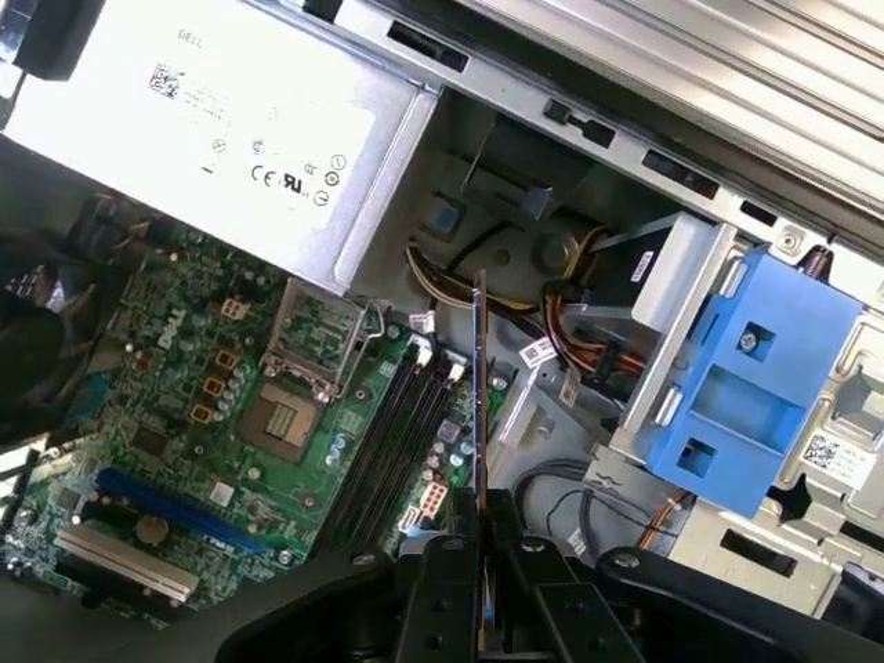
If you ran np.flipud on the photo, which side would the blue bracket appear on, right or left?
right
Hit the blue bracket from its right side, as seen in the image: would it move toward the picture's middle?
yes
